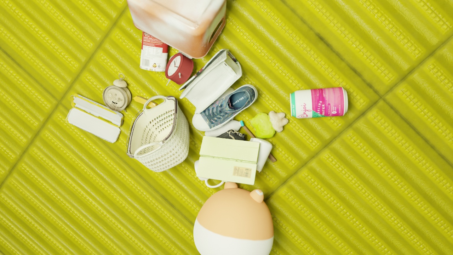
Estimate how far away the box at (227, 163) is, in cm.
101.4
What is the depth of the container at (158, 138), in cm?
104.8
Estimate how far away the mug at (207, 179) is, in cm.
113.1
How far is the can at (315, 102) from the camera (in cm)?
100.3
